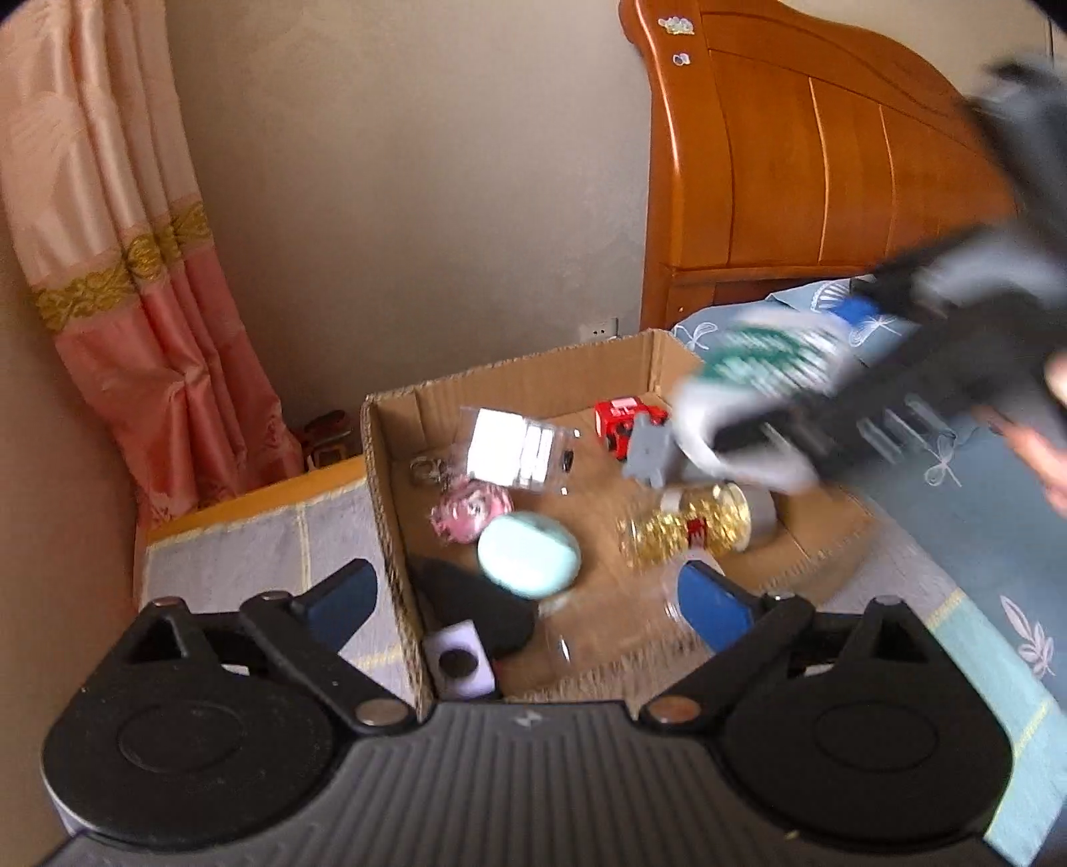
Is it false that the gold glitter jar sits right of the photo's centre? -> No.
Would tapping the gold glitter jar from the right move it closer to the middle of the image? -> Yes.
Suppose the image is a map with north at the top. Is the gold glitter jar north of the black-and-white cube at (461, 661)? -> Yes.
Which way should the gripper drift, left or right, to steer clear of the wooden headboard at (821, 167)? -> Left.
